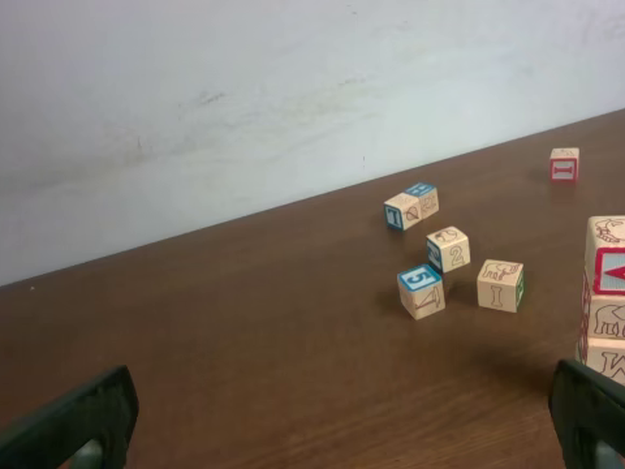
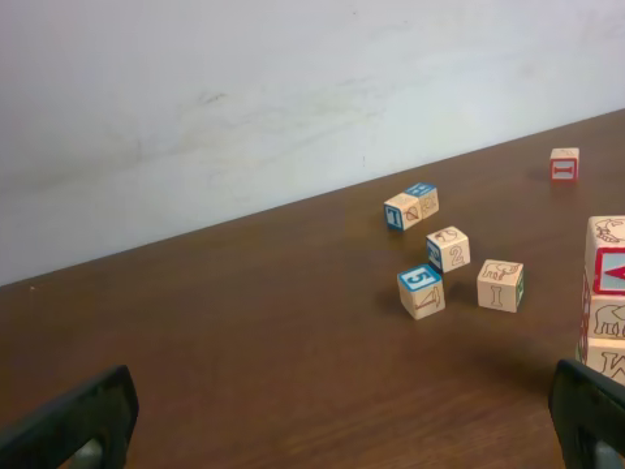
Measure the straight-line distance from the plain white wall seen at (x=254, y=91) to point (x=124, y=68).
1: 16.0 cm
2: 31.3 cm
1
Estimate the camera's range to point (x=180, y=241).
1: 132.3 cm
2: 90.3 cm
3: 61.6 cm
3
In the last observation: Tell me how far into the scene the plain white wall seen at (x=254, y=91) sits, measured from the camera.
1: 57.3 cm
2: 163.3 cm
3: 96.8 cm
1
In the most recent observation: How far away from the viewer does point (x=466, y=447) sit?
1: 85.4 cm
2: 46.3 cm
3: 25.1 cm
3
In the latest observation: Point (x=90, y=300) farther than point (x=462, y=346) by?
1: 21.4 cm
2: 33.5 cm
1
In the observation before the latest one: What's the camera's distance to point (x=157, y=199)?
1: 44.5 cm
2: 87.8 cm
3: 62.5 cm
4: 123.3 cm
3
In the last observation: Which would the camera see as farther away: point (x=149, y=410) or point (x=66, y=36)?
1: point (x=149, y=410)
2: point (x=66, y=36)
2
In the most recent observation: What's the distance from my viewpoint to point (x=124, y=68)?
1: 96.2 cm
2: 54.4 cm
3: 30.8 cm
2
